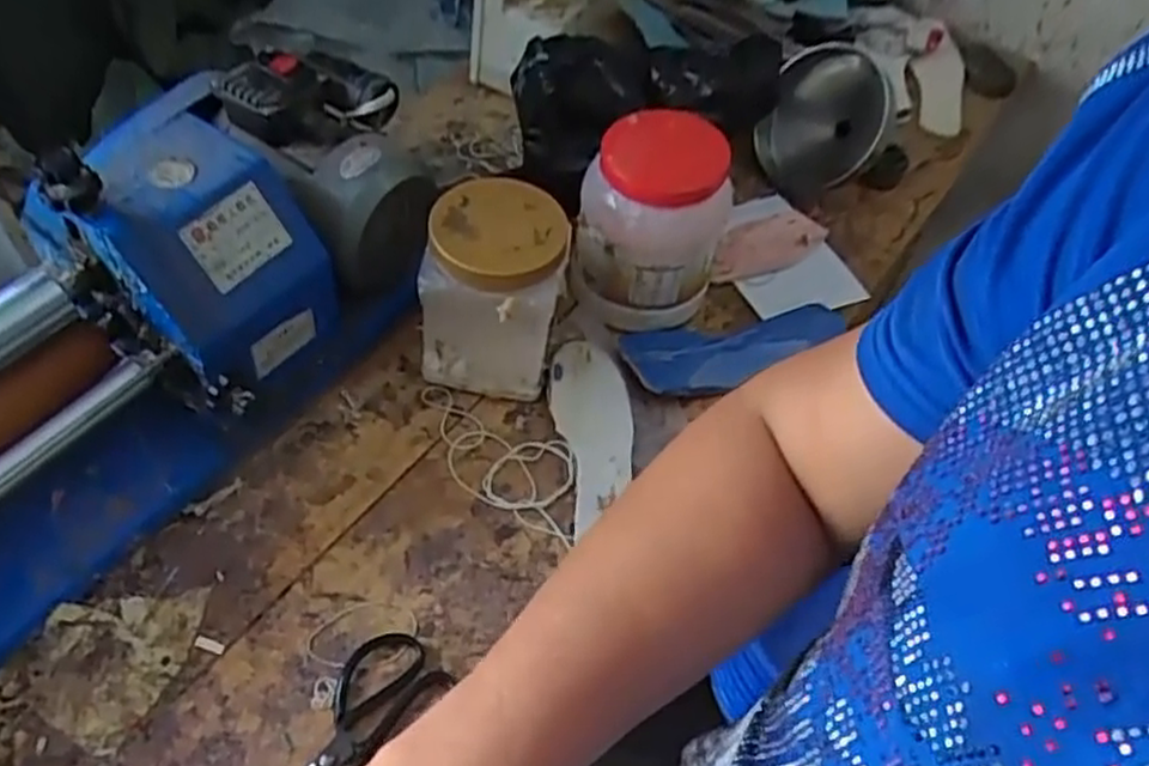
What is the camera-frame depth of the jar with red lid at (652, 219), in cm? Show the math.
Edges: (652, 109), (652, 329)
Real size across the line of sight ≈ 21.7 cm
Size in pixels = 329 − 109 = 220 px
Focal length ≈ 870 px
Depth = focal length × real size ÷ size in pixels = 870 × 21.7 ÷ 220 = 85.8 cm
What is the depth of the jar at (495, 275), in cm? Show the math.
Edges: (510, 178), (470, 392)
Real size across the line of sight ≈ 20.2 cm
Size in pixels = √((510 − 470)² + (392 − 178)²) = 218 px
Depth = focal length × real size ÷ size in pixels = 870 × 20.2 ÷ 218 = 80.6 cm
